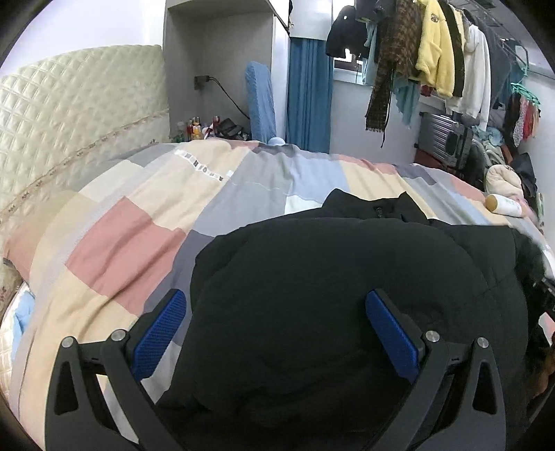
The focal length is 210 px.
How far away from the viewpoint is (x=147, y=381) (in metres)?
0.151

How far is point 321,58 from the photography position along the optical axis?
1368mm

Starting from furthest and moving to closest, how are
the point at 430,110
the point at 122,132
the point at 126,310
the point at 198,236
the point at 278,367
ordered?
the point at 430,110 → the point at 122,132 → the point at 198,236 → the point at 126,310 → the point at 278,367

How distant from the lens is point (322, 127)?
1771mm

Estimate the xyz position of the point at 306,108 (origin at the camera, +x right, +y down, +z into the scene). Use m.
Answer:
(0.280, -1.057, 1.652)

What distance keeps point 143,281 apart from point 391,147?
2.298 m

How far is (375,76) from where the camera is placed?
0.969 metres

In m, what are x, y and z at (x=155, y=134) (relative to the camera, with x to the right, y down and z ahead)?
(-0.497, -0.393, 0.727)

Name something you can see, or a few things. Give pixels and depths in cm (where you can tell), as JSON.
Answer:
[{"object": "patchwork bedspread", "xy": [139, 236], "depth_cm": 32.3}, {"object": "quilted cream headboard", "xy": [69, 115]}, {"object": "grey suitcase", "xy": [441, 135], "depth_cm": 128.8}, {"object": "large black padded jacket", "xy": [347, 264]}, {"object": "tan cap", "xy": [491, 202]}]

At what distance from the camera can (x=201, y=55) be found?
882mm

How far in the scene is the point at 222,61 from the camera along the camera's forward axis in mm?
917

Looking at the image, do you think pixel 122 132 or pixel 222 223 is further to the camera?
pixel 122 132

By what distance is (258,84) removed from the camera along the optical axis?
2.394 ft

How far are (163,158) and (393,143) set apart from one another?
6.982 ft

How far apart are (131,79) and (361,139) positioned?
6.458 ft

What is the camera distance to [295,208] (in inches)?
16.82

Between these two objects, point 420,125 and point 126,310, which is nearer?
point 126,310

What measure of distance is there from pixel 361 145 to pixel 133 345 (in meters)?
2.238
